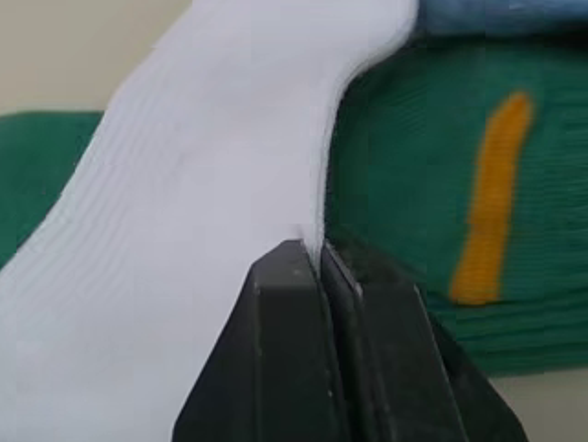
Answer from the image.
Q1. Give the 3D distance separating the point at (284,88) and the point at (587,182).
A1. 5.4cm

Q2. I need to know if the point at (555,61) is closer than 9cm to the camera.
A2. no

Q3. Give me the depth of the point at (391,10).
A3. 13.2cm

